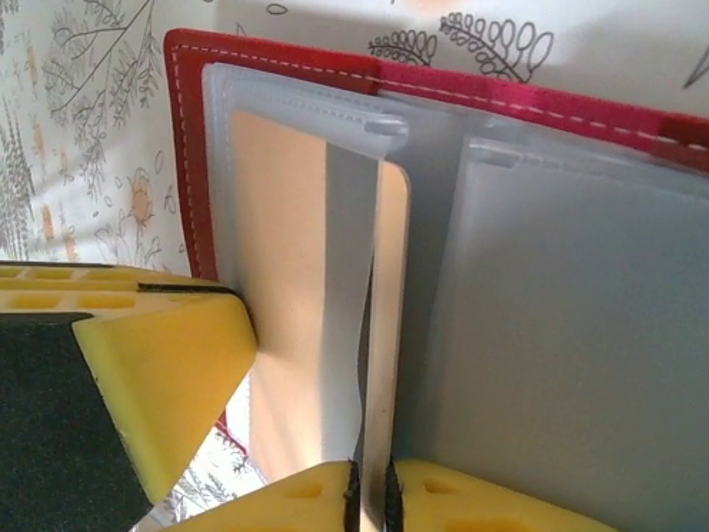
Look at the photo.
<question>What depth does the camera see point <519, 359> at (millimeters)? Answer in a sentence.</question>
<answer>That's 72 mm.</answer>
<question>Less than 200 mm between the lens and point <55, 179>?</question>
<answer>no</answer>
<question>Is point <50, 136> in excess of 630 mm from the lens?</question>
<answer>no</answer>
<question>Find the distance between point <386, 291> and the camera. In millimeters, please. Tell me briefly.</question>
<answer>About 83 mm.</answer>
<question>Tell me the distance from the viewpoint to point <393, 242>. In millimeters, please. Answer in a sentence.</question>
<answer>It's 80 mm away.</answer>
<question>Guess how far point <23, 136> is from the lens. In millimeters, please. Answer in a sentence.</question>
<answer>I'd estimate 306 mm.</answer>
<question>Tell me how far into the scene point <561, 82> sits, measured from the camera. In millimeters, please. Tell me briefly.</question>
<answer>70 mm.</answer>
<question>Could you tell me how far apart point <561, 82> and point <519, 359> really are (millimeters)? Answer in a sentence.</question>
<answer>It's about 36 mm.</answer>
